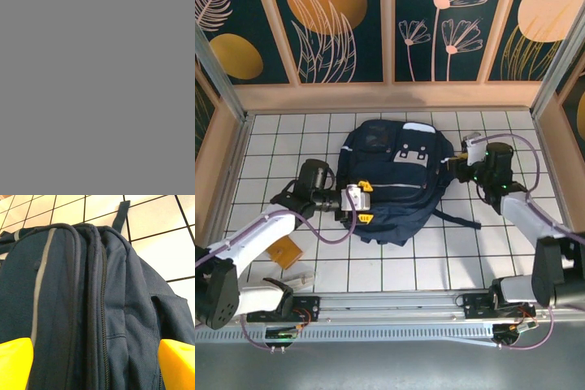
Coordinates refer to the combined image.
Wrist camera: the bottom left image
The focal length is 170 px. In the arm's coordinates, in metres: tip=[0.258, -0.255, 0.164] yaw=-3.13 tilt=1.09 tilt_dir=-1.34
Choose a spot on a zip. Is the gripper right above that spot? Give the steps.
Zip: at (103, 311)
Going straight down, the gripper lands at: (123, 365)
Offset right in the image ≈ -0.008 m
Offset up in the image ≈ 0.038 m
Image right, in the arm's axes = (cos(yaw), sin(yaw)) = (cos(-3.13), sin(-3.13)) = (-1.000, -0.012)
Image up, in the arm's axes = (-sin(yaw), cos(yaw)) = (0.012, -1.000)
Move = offset right * image right + offset up * image up = -0.008 * (-1.000, -0.012) + 0.038 * (0.012, -1.000) = (0.008, -0.038) m
Target = tip + move = (0.258, -0.255) + (0.008, -0.038) = (0.266, -0.293) m
Length of the move = sqrt(0.008^2 + (-0.038)^2) = 0.039 m
Lined up (within 0.02 m)? 0.039 >= 0.02, so no
